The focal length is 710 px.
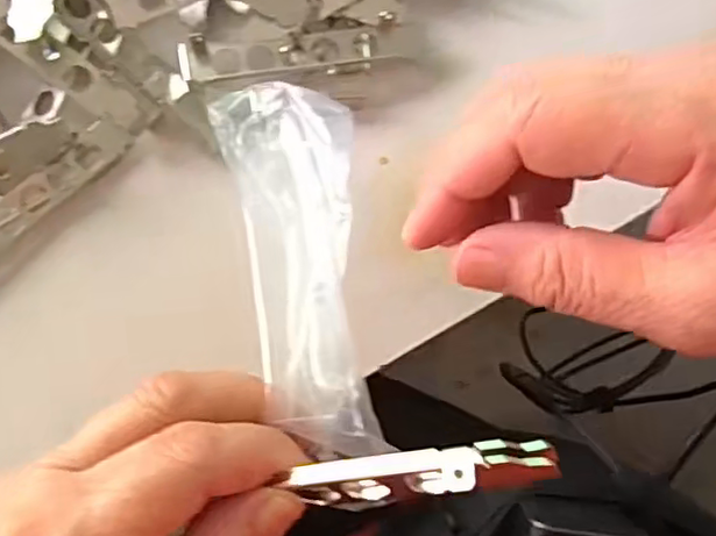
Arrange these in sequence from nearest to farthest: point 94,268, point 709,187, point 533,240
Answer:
1. point 709,187
2. point 533,240
3. point 94,268

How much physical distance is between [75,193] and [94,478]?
0.18 m

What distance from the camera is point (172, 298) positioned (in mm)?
345

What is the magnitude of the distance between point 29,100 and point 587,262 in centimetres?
27.4

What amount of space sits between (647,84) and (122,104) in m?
0.24

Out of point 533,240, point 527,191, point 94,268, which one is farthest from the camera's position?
point 94,268

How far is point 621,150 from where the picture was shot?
0.576ft

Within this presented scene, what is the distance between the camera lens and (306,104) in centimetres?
29.1

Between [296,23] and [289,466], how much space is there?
21.9 centimetres

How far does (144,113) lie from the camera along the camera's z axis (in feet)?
1.11

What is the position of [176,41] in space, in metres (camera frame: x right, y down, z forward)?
(-0.087, -0.107, 0.342)

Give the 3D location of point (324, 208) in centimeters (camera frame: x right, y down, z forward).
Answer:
(-1.3, -2.2, 27.3)

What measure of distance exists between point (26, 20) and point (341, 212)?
0.507 ft

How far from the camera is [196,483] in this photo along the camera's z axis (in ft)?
0.62

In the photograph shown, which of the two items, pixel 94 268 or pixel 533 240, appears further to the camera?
pixel 94 268

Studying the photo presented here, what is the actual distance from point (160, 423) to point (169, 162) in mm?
178

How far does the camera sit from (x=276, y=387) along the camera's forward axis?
21.8 cm

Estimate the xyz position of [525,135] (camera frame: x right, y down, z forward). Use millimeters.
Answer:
(42, -33, 182)

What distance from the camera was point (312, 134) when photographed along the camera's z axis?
0.934ft

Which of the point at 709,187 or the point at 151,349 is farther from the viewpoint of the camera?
the point at 151,349

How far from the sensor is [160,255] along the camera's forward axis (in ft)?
1.13

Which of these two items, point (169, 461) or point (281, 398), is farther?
point (281, 398)

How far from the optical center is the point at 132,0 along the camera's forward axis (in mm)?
323
